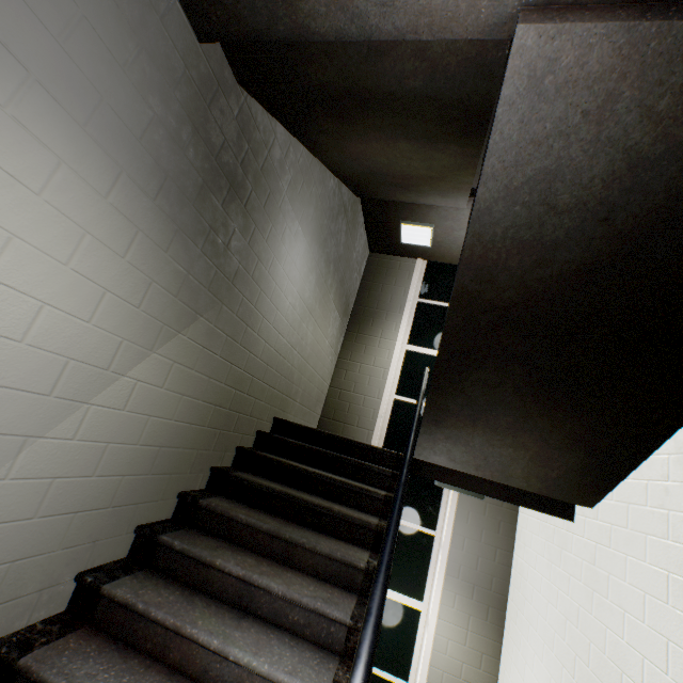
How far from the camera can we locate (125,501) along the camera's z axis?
6.31 ft

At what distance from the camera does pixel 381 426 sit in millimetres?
5301

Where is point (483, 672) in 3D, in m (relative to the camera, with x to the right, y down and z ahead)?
(1.70, 3.95, 4.07)

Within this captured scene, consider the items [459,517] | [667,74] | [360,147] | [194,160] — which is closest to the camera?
[667,74]

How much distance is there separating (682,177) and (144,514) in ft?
10.4

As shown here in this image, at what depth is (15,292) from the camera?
1.22 m

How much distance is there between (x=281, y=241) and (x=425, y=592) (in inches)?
189

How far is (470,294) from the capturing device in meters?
2.00

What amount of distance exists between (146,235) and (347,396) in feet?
13.7

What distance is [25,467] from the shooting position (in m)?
1.38

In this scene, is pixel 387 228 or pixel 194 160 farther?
pixel 387 228

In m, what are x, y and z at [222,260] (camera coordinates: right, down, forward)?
(-0.80, -0.54, 2.30)

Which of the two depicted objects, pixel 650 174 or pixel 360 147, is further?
pixel 360 147

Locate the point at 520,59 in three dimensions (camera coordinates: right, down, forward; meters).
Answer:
(0.69, -1.08, 1.31)

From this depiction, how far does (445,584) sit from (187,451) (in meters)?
3.96

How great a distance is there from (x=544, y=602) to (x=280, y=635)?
2.99 meters

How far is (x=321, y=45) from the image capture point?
1745 mm

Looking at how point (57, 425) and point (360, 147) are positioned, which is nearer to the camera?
point (57, 425)

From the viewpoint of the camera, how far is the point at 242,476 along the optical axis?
2.64 metres

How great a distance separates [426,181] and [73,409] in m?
3.52

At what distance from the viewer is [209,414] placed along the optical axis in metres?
2.53

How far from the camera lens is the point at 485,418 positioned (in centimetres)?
261

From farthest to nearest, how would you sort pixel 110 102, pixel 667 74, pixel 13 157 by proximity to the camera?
1. pixel 110 102
2. pixel 667 74
3. pixel 13 157
